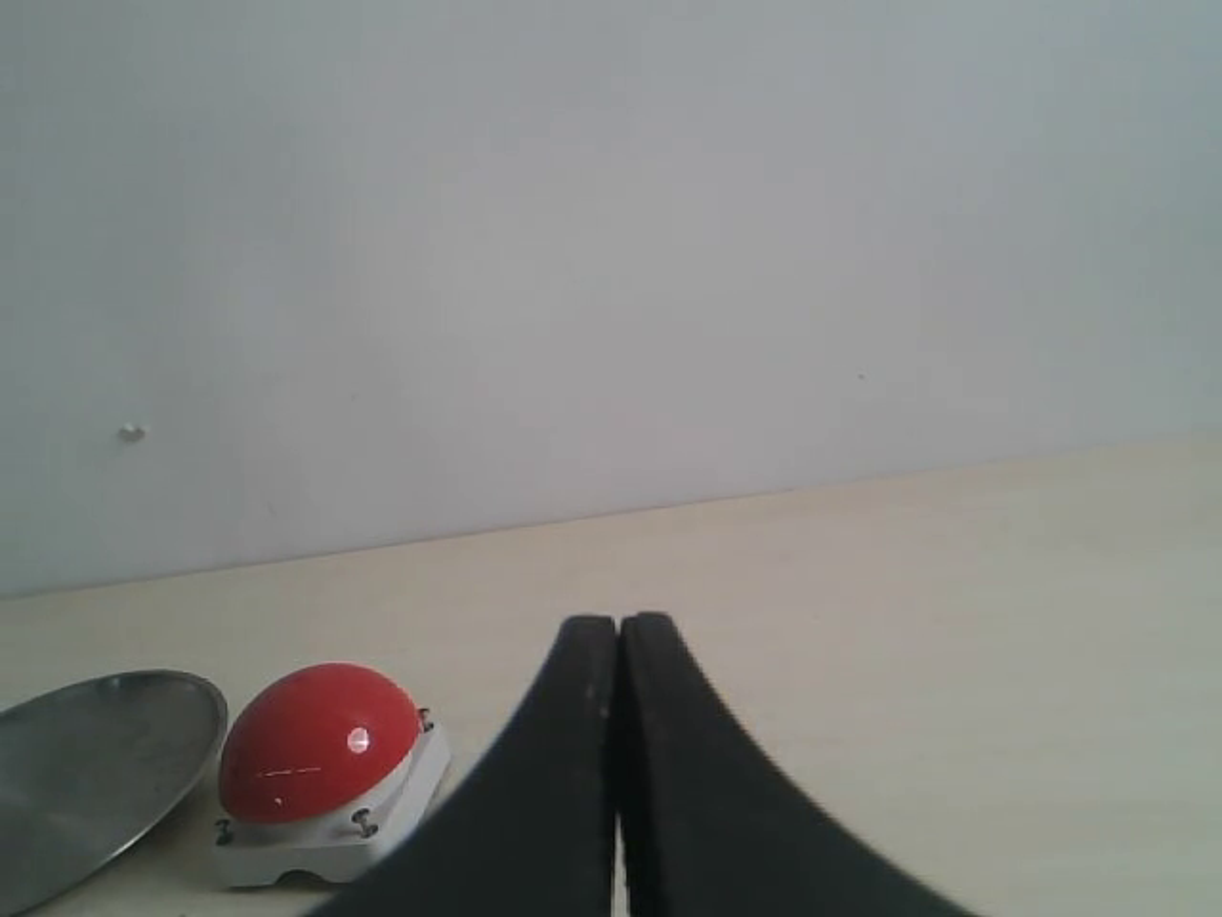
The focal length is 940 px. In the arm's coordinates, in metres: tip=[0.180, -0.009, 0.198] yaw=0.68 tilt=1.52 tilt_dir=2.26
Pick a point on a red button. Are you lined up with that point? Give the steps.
Red button: pixel (325, 734)
Where the gripper would land if lowered straight down: below the image
Offset right in the image ≈ -0.155 m
Offset up in the image ≈ 0.226 m
Image right, in the arm's axes = (cos(yaw), sin(yaw)) = (cos(0.68), sin(0.68)) = (0.778, 0.629)
Image up, in the arm's axes = (-sin(yaw), cos(yaw)) = (-0.629, 0.778)
Move = offset right * image right + offset up * image up = -0.155 * (0.778, 0.629) + 0.226 * (-0.629, 0.778) = (-0.263, 0.078) m
Target = tip + move = (0.180, -0.009) + (-0.263, 0.078) = (-0.083, 0.069) m
Distance to move = sqrt((-0.263)^2 + 0.078^2) = 0.274 m
Lined up (within 0.02 m)? 0.274 >= 0.02, so no
